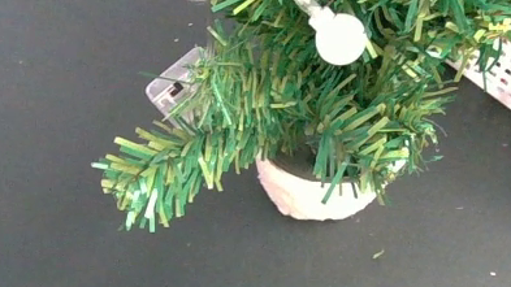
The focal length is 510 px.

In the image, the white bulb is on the right.
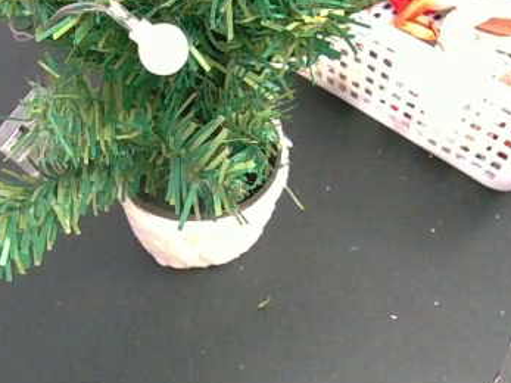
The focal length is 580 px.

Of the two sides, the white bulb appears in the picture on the left.
